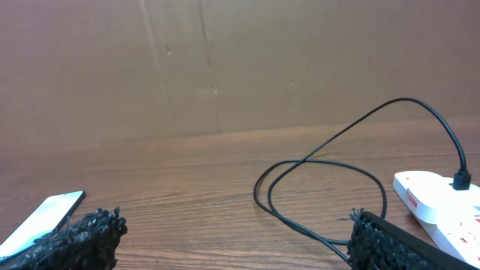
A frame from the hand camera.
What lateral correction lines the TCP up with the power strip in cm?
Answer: My estimate is 21.9 cm right.
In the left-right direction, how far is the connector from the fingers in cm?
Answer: I'd say 24.2 cm right.
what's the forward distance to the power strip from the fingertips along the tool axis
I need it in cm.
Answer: 13.1 cm forward.
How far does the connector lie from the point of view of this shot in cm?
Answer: 26.1 cm from the camera.
